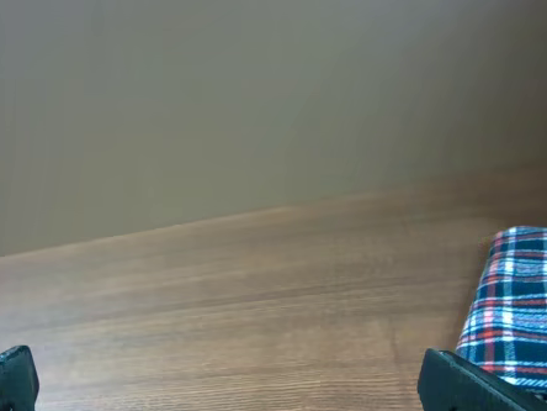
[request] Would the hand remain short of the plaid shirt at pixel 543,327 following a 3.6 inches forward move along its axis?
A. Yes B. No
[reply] A
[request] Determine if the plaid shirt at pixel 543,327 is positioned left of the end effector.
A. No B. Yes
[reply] A
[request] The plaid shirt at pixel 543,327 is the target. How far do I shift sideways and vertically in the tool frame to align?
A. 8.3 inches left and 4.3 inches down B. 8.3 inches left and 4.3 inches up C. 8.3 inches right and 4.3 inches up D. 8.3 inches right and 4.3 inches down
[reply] D
